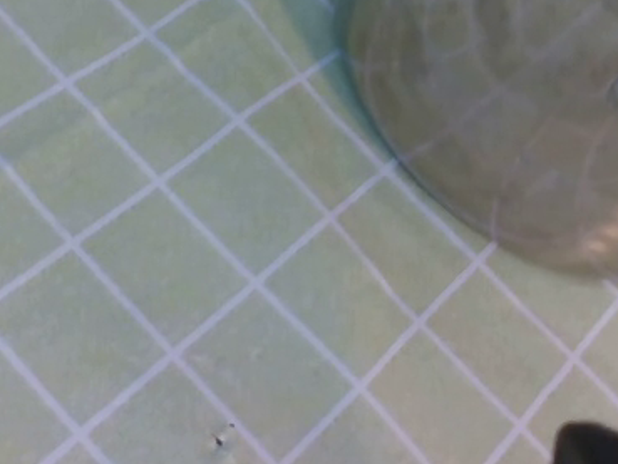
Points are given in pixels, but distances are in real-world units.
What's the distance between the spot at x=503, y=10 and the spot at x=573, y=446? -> approx. 9.0 inches
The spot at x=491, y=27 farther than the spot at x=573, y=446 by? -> approx. 8.4 inches
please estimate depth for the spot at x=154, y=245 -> approx. 13.1 inches
